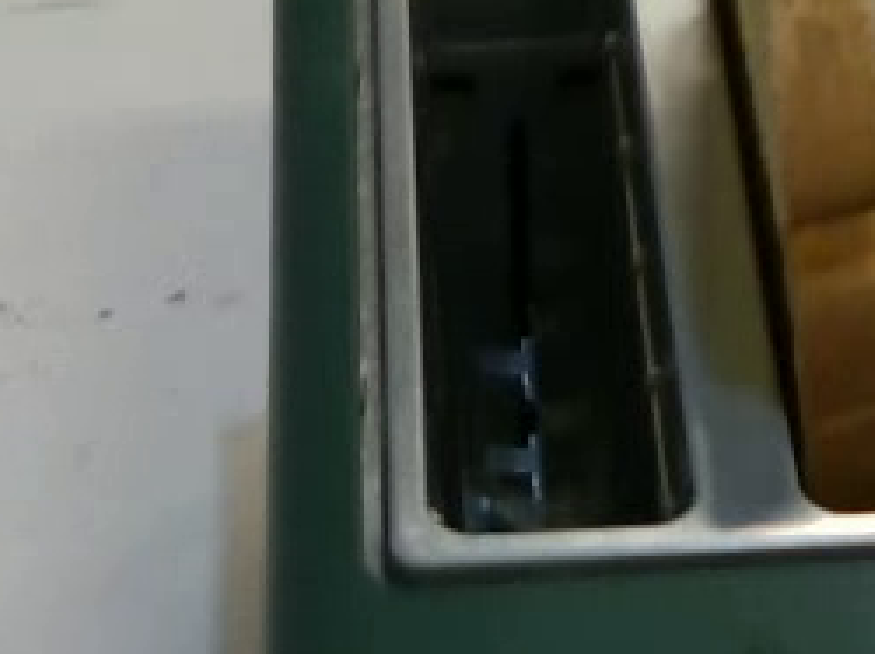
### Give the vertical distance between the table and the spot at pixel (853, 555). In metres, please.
0.162 metres

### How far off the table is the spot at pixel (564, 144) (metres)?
0.113 metres

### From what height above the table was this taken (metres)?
0.375 metres

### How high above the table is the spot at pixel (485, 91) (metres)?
0.125 metres

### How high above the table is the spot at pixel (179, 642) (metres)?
0.000 metres

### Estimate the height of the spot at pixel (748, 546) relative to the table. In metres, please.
0.163 metres

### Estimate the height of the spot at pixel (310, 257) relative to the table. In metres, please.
0.159 metres

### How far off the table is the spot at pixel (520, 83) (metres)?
0.127 metres

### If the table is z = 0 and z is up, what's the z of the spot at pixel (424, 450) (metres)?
0.161 metres

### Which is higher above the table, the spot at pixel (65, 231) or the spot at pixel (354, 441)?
The spot at pixel (354, 441)

